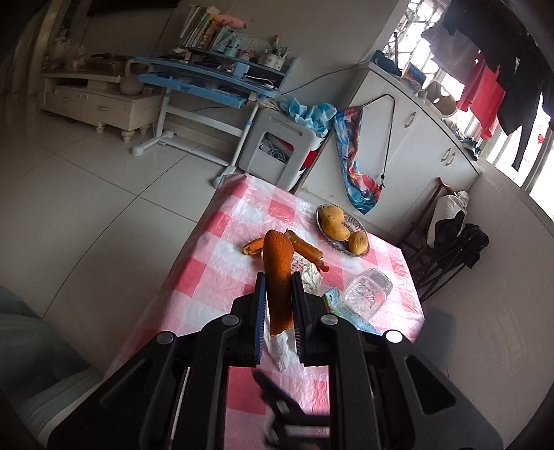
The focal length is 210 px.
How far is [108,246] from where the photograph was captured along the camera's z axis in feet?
2.00

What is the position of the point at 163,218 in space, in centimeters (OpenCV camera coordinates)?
(-48.4, -2.9, 83.4)

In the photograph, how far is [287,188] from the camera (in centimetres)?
125.0

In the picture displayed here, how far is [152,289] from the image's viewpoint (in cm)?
59.6

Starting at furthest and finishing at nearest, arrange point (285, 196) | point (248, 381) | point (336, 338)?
1. point (285, 196)
2. point (248, 381)
3. point (336, 338)

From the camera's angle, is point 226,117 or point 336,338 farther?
point 226,117

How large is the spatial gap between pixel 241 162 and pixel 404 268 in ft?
3.54

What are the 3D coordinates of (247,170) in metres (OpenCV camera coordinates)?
(-0.174, -0.336, 1.279)

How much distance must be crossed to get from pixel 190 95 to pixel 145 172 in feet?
2.06

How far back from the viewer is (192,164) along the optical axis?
3.955 feet

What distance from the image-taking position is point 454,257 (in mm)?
898

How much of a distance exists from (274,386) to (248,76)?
4.449 feet

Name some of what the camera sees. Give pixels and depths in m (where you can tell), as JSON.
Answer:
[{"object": "pink checked table", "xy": [215, 273], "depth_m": 0.266}, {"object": "clear glass", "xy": [366, 293]}]

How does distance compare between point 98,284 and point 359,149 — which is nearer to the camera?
point 98,284

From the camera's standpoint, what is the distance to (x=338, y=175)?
1.23m

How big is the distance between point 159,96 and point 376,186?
1.53m

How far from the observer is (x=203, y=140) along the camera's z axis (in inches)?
54.38

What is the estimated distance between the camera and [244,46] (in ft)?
3.19
